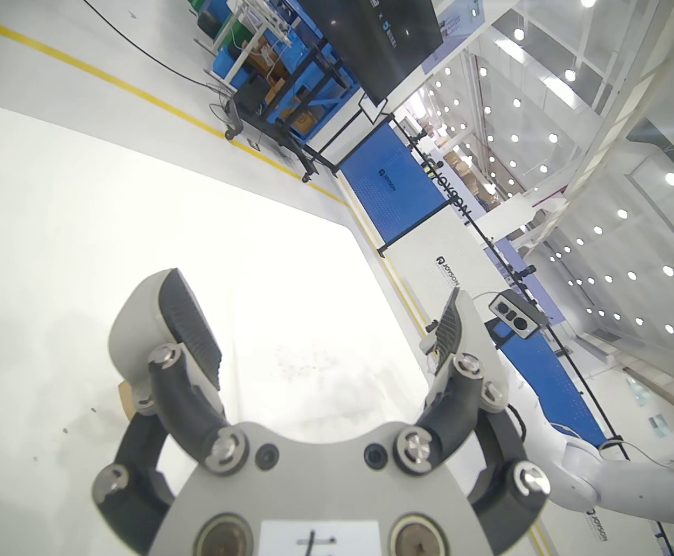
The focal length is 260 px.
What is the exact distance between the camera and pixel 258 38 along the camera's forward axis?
2.263m

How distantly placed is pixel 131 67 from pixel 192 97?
45.8cm

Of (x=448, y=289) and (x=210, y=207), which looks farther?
(x=448, y=289)

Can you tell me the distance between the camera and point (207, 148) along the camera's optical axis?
5.823ft

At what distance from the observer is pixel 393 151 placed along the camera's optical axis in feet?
11.311

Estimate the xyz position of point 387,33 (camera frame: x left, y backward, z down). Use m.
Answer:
(-0.417, -2.045, -2.029)

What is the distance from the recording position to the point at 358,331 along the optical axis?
60.0 cm

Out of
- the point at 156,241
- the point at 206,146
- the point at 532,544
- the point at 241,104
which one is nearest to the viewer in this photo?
the point at 156,241

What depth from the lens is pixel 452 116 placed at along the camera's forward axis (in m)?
5.886

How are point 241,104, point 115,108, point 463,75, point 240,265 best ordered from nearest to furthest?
point 240,265 → point 115,108 → point 241,104 → point 463,75

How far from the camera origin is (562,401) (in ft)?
8.317

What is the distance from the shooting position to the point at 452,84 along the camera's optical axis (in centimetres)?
557.4

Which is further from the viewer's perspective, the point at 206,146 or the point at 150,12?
the point at 150,12

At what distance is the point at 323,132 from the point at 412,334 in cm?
277.1

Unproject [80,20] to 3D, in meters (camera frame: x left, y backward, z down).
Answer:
(1.685, -1.389, -1.702)

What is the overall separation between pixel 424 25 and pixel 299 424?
10.023 feet

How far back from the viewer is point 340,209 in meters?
3.363

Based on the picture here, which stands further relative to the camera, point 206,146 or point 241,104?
point 241,104

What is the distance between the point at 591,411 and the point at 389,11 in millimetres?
4084

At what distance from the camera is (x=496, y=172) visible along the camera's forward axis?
5.901 meters

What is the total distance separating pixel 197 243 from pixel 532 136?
6789 mm

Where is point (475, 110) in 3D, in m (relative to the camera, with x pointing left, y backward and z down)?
(-3.069, -5.613, -3.714)

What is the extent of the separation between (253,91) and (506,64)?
5.079 meters
